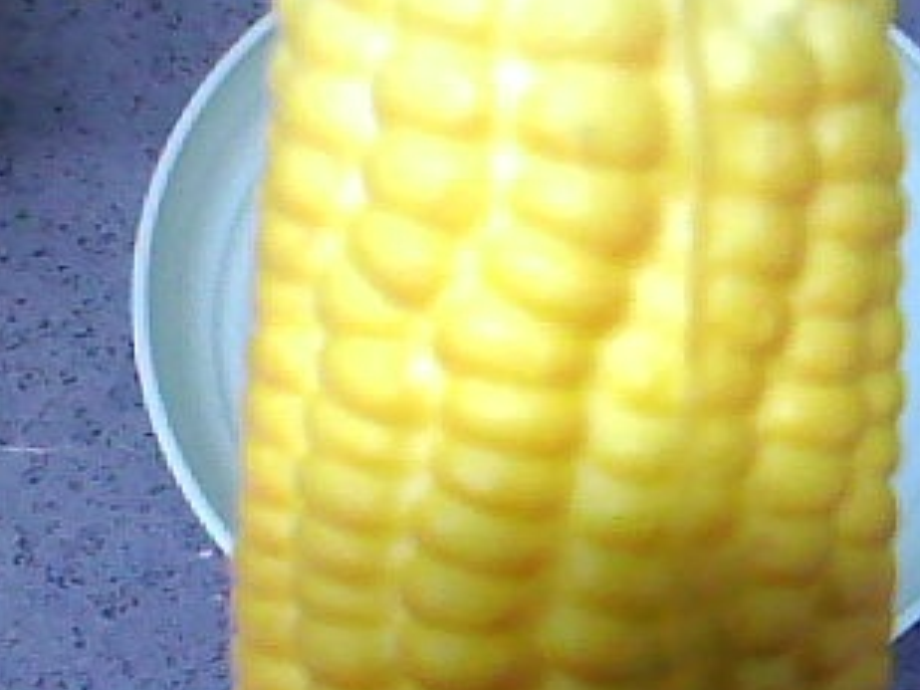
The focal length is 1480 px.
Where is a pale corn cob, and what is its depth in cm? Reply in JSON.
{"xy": [569, 521], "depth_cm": 8.3}
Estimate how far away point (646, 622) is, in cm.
8.5
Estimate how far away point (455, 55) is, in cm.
8.0
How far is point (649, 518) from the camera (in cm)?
8.4
